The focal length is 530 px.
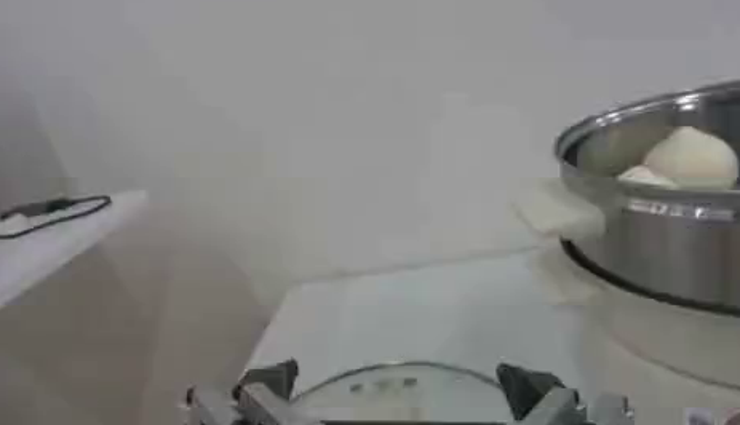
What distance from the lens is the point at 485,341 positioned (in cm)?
57.5

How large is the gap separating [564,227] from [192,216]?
2.117 feet

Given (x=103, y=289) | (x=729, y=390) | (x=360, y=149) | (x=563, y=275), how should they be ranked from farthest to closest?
(x=103, y=289)
(x=360, y=149)
(x=563, y=275)
(x=729, y=390)

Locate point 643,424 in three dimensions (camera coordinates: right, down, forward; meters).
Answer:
(0.202, 0.156, 0.376)

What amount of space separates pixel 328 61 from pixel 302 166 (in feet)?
0.507

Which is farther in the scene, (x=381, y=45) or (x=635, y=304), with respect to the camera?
(x=381, y=45)

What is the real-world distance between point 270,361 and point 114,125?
1.475 feet

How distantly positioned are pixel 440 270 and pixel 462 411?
29.4cm

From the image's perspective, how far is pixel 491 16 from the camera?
0.667 meters

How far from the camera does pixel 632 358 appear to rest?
371 millimetres

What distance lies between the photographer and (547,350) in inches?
21.02

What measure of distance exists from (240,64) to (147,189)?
0.258 meters

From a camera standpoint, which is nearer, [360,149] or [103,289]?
[360,149]

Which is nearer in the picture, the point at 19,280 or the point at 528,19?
the point at 19,280

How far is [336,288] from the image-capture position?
0.789m

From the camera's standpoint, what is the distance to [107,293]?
0.924m

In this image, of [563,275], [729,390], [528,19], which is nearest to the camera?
[729,390]

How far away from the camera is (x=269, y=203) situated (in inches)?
31.93

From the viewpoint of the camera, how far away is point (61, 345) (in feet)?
3.235

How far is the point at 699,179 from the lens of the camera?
43.6cm

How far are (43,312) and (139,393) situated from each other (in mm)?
231

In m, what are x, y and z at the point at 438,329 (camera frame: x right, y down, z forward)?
(0.082, 0.139, 0.617)

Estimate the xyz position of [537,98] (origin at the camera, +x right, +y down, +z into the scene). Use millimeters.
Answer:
(217, -147, 688)
